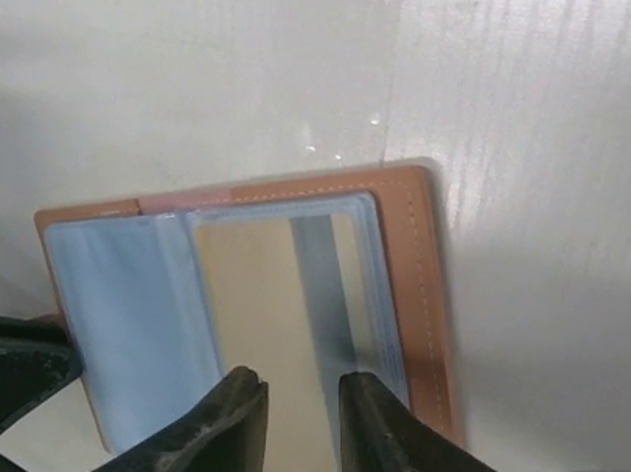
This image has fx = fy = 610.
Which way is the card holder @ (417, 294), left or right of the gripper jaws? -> right
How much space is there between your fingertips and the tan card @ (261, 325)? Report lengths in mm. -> 39
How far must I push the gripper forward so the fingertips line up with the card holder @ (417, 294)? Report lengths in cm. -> 2
